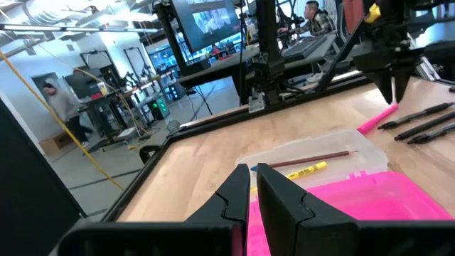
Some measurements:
the pink pen near (368, 125) sideways distance from gripper (centimeters):
right: 25.8
end effector tip to the dark pen near (425, 138) distance (centimeters):
38.4
